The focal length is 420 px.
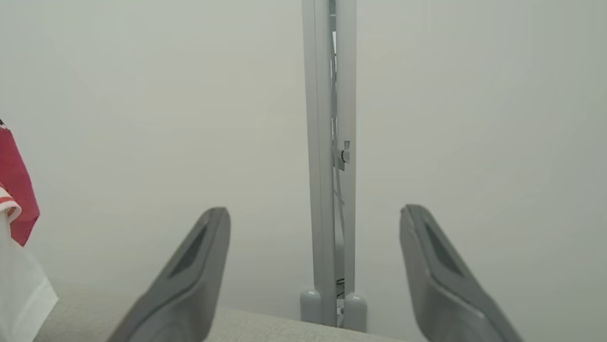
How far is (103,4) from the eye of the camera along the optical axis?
71.2cm

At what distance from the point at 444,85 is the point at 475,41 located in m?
0.064

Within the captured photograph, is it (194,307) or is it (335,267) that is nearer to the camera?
(194,307)

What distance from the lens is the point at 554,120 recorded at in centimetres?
51.2

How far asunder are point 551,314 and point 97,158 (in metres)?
0.792

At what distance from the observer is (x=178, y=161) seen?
2.394ft

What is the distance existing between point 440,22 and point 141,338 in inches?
21.97

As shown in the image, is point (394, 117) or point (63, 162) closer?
point (394, 117)

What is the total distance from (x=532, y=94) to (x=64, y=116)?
788 mm

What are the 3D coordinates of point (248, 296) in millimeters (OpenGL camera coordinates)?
(-98, -222, -740)

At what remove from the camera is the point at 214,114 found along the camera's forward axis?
68.4 cm

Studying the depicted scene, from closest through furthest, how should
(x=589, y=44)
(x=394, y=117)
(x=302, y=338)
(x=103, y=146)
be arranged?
1. (x=302, y=338)
2. (x=589, y=44)
3. (x=394, y=117)
4. (x=103, y=146)

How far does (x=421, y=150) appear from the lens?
0.583 metres

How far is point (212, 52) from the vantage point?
66.1 centimetres

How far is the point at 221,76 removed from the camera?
2.181 ft

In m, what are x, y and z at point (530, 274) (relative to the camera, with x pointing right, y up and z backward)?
(0.307, -0.140, -0.560)

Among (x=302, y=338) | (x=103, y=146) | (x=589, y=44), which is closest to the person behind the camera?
(x=302, y=338)

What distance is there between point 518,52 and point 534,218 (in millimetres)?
214

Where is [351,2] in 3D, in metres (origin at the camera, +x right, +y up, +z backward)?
(0.066, 0.231, -0.582)

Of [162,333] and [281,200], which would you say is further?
[281,200]

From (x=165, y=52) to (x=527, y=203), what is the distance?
58.7 cm

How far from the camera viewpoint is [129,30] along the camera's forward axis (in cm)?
70.5

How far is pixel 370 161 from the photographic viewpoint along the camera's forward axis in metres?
0.616
